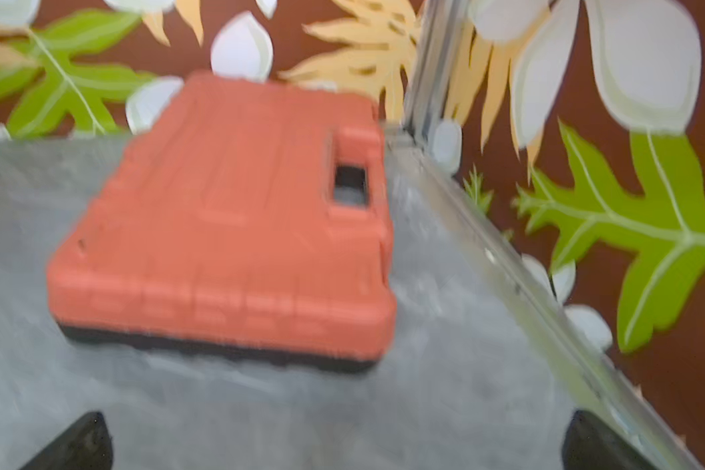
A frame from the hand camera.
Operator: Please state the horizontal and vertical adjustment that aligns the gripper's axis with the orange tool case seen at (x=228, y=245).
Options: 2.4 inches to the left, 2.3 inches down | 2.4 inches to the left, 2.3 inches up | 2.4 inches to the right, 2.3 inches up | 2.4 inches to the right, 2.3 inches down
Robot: 2.4 inches to the left, 2.3 inches down
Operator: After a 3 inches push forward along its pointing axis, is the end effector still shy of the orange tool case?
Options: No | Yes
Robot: Yes
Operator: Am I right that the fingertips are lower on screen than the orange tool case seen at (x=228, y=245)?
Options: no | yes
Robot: yes
